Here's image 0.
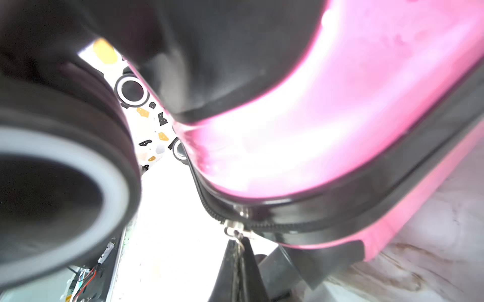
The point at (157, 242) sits 303 millimeters from the camera.
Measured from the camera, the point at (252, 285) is 63 millimeters away.
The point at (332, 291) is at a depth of 143 millimeters.
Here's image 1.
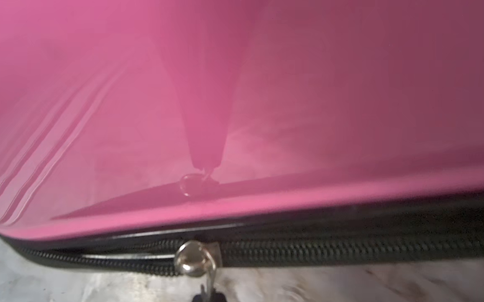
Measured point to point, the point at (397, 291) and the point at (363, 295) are 19 millimeters apart.
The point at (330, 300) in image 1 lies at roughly 181 millimeters from the camera.
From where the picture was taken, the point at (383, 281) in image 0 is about 132 millimeters away.
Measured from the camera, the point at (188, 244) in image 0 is 261 millimeters away.
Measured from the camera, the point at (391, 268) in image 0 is 133 millimeters away.
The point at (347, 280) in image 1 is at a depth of 185 millimeters.
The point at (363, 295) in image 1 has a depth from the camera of 180 millimeters.
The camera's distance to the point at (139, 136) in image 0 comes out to 591 millimeters.
